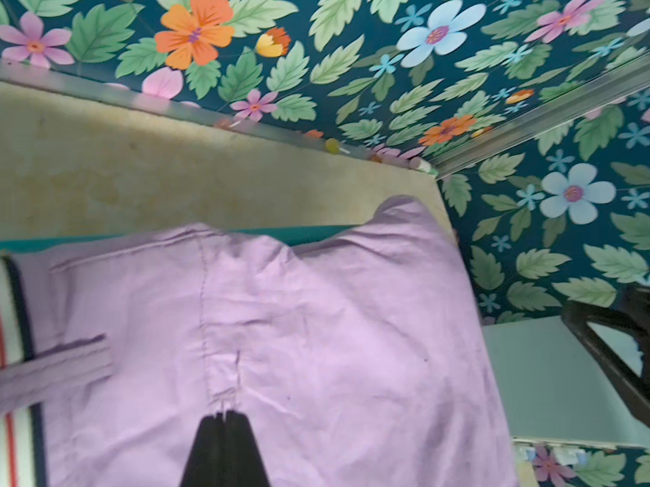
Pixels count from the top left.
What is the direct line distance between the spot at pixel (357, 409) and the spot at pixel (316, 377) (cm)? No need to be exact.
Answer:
I'd say 4 centimeters.
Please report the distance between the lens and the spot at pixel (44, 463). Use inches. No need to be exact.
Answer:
It's roughly 4 inches from the lens.
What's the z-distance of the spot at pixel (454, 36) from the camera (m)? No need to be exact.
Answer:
The camera is 0.45 meters from the spot at pixel (454, 36).
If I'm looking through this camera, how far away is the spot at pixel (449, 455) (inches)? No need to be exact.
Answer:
It's about 11 inches away.
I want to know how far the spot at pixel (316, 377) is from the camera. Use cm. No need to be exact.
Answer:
It's roughly 22 centimeters from the lens.
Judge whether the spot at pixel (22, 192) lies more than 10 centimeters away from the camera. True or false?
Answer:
true
